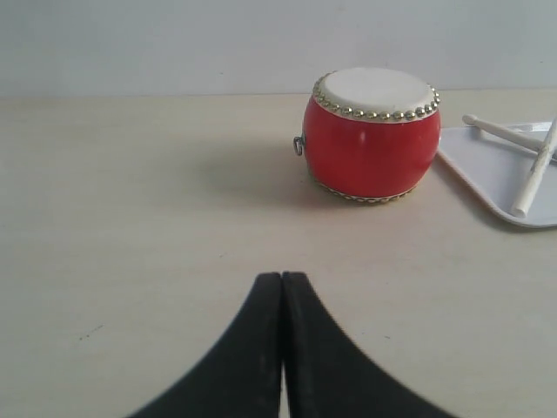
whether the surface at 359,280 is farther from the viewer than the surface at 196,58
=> no
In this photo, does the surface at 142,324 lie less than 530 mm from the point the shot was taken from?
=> yes
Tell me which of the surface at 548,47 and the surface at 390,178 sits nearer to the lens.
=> the surface at 390,178
